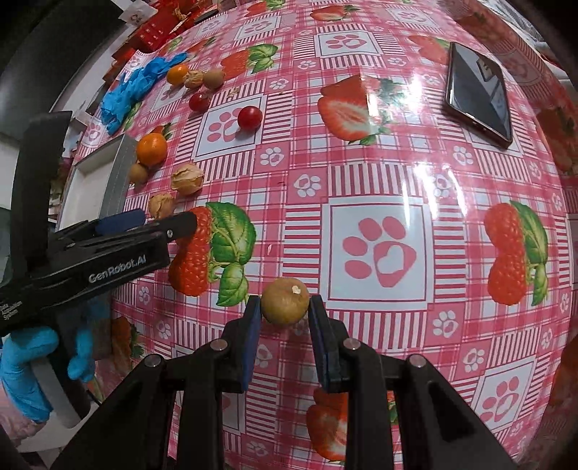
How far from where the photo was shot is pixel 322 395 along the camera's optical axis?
0.420 feet

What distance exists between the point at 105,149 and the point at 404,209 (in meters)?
0.392

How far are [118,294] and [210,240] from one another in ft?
0.510

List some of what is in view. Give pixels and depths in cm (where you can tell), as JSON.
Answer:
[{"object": "longan", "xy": [285, 300], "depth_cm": 11.3}, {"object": "strawberry-print tablecloth", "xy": [379, 181], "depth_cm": 14.0}, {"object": "phone", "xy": [478, 90]}]

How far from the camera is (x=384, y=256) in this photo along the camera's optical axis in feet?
0.434

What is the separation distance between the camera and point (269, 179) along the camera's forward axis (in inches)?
6.58

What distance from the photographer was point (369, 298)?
13.1 centimetres

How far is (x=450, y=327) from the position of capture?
0.360 ft

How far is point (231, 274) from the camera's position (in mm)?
163

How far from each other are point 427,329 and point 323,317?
0.263 feet

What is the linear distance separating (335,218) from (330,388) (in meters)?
0.108

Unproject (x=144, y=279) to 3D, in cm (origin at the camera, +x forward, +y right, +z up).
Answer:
(19.4, -14.2, -3.3)

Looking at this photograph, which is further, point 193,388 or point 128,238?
point 128,238

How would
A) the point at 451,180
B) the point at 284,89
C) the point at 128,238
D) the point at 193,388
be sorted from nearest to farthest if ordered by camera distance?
the point at 193,388 < the point at 128,238 < the point at 451,180 < the point at 284,89

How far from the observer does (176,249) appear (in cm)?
18.5

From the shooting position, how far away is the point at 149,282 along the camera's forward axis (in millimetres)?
191

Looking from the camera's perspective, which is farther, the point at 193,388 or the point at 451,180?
the point at 451,180

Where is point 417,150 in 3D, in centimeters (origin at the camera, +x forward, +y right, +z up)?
(13.5, 10.1, 7.3)
